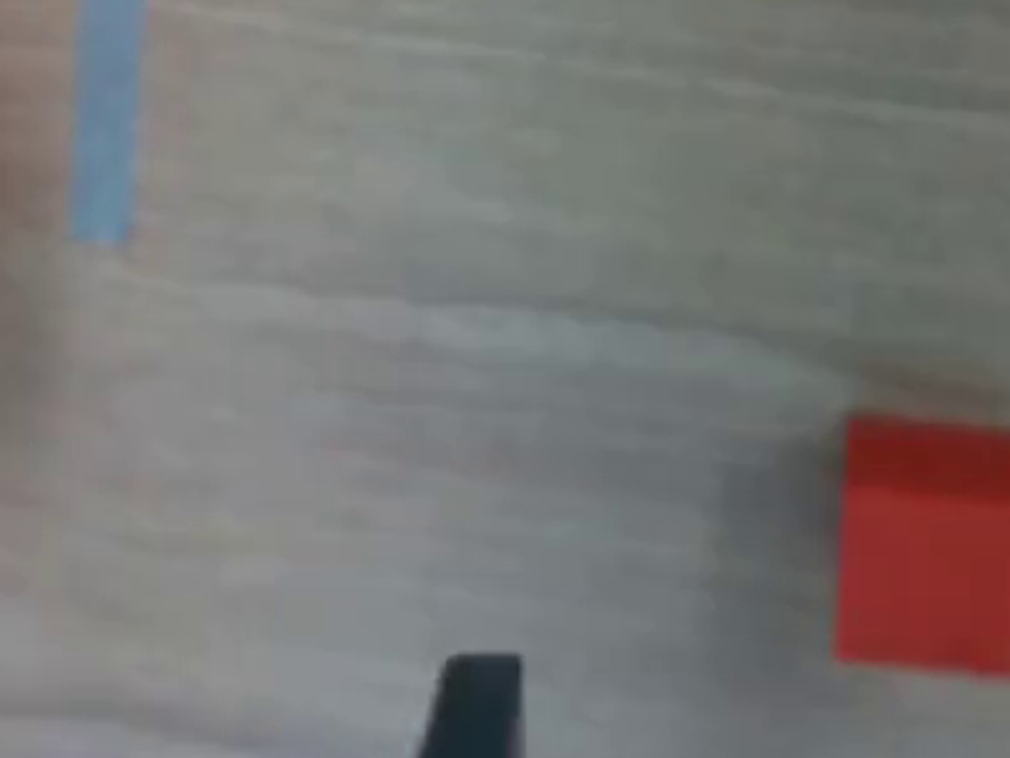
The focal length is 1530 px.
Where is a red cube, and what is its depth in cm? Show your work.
Position in the image: (935, 567)
Edges: (929, 669), (945, 423)
Apparent size = sqrt((945 - 929)^2 + (669 - 423)^2) = 247 px
Real size ≈ 3.5 cm
Depth = focal length * real size / apparent size = 1530 * 3.5 / 247 = 21.7 cm
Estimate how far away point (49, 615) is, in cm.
25.6
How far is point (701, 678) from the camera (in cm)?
24.1
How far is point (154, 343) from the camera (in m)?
0.24
